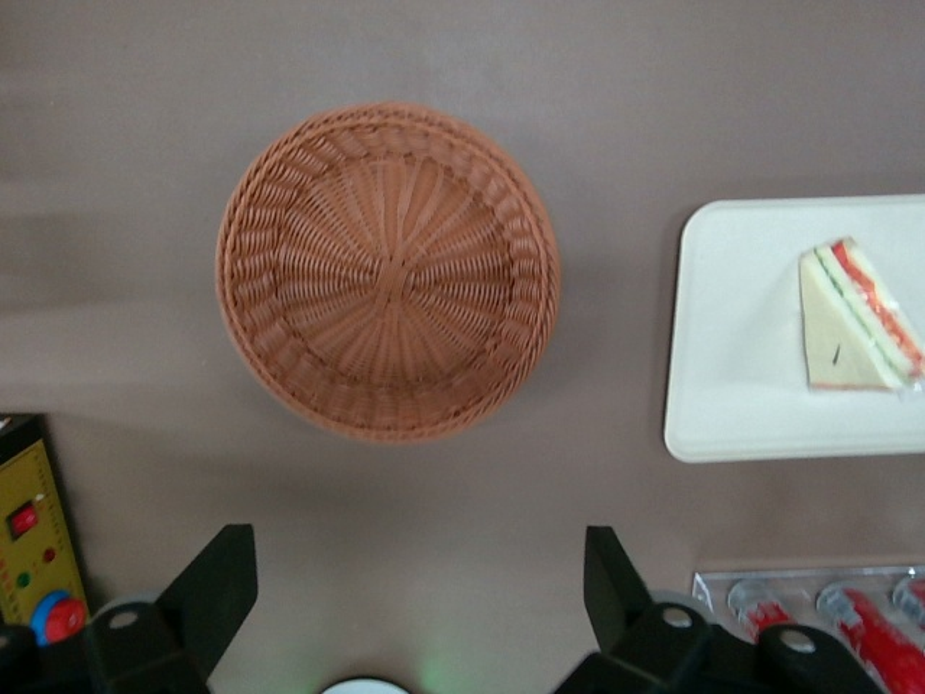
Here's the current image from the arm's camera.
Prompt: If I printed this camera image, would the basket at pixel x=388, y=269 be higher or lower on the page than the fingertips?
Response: Higher.

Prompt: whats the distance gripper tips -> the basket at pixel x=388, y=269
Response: About 14.8 inches.

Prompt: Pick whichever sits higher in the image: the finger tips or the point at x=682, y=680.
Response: The finger tips.

